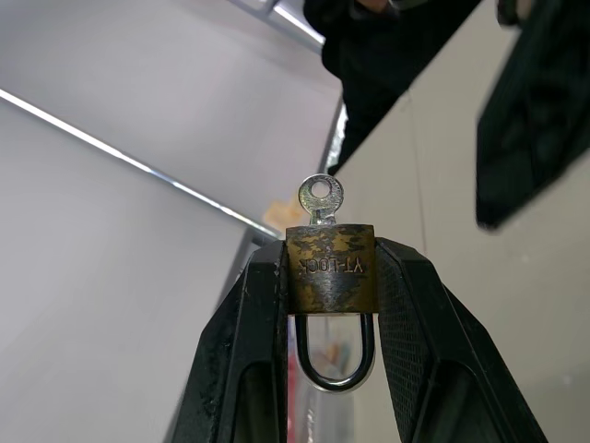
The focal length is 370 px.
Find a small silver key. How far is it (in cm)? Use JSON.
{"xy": [319, 199], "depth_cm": 10.9}
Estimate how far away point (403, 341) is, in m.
0.072
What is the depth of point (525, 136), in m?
0.081
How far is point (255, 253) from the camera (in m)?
0.090
